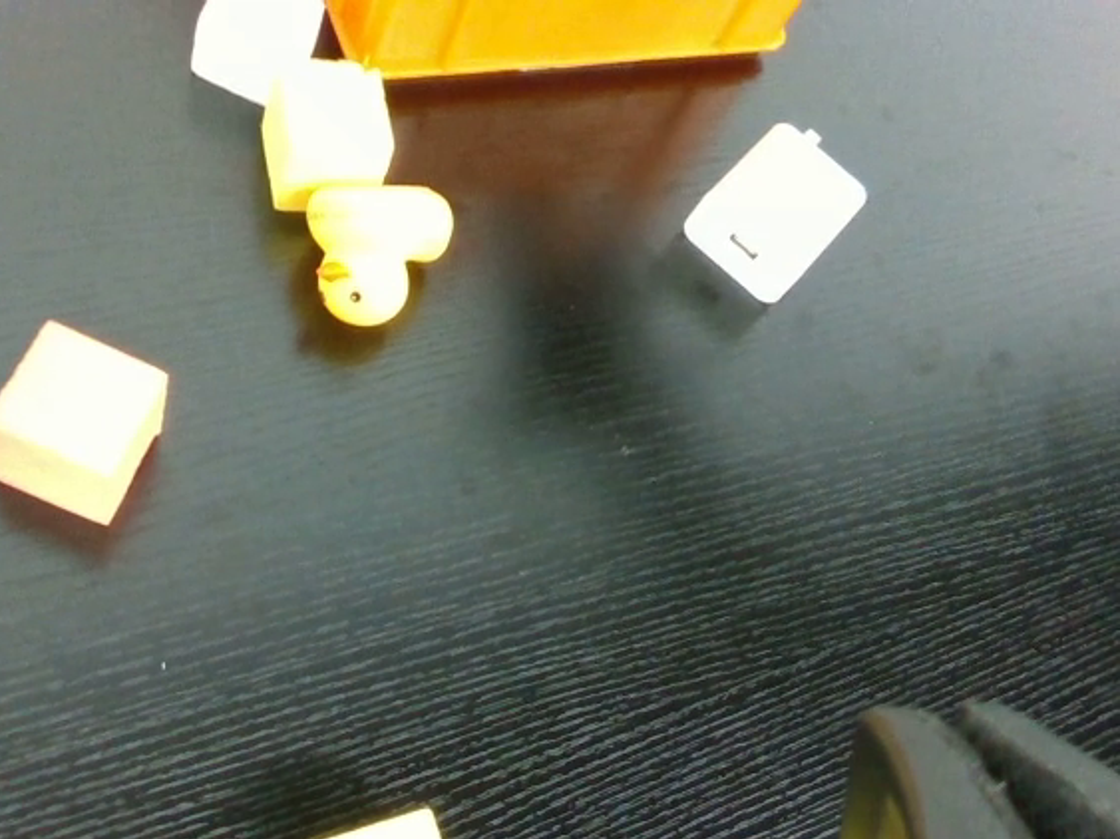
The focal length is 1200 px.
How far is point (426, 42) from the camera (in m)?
0.447
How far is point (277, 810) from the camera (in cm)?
34.0
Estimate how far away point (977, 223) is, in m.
0.532
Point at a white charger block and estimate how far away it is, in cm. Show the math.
Position in the image: (776, 209)
Edge pixels: (724, 269), (826, 155)
Size in pixels = √((826 − 724)² + (269 − 155)²) = 153 px
Real size ≈ 5.9 cm
Depth = focal length × real size ÷ size in pixels = 1200 × 5.9 ÷ 153 = 46.3 cm
